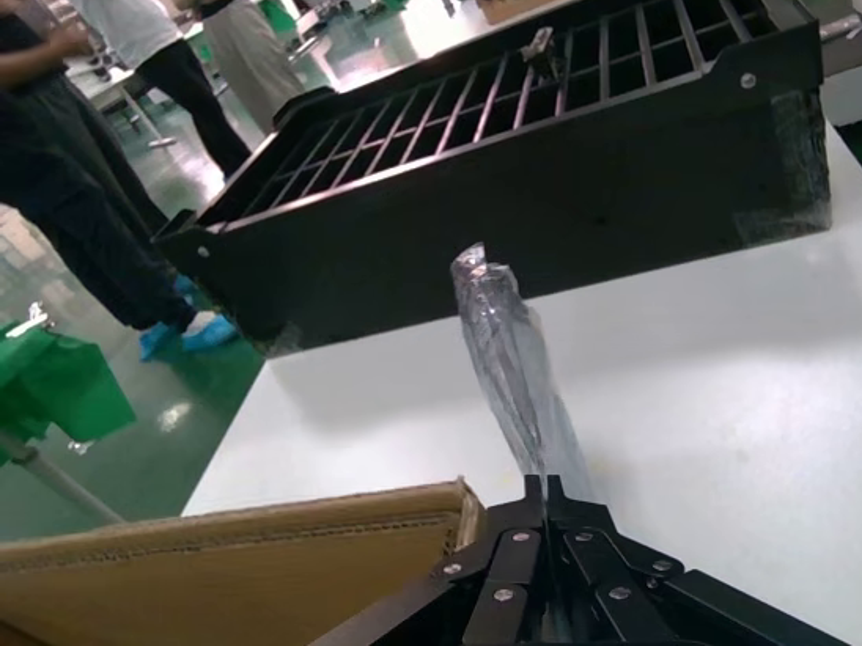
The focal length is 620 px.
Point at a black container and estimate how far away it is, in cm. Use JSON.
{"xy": [672, 150], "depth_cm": 46.6}
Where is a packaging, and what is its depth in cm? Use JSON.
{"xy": [271, 576], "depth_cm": 25.4}
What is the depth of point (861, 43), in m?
1.56
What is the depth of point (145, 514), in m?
1.69
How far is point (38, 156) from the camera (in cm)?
203.7
